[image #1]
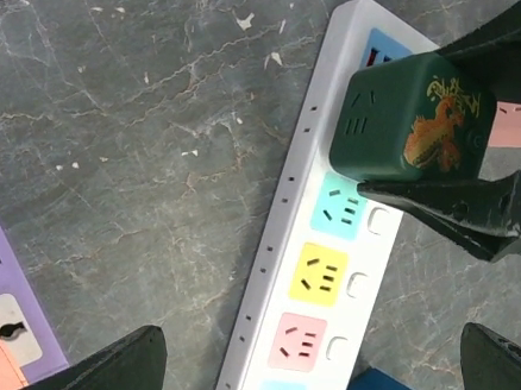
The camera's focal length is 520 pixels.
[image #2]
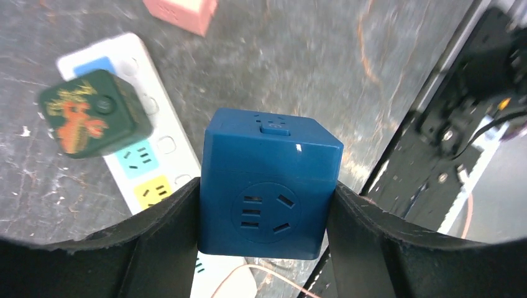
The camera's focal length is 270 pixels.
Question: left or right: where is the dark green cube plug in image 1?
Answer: right

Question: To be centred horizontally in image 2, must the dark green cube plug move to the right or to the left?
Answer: right

